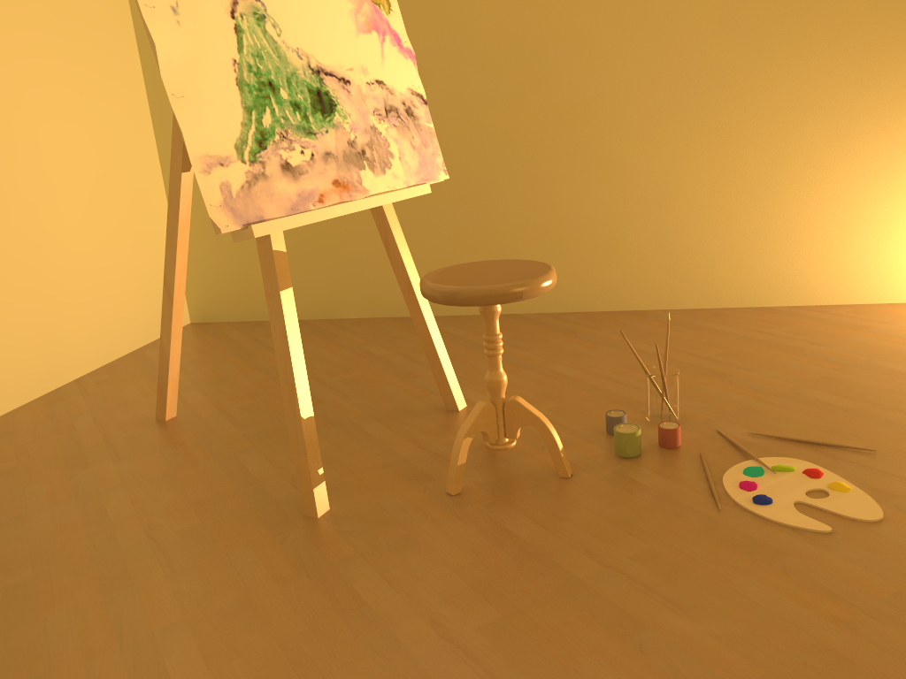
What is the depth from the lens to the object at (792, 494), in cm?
187.3
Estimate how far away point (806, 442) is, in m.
2.115
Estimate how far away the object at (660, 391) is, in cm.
234.3
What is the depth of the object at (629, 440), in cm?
215.7
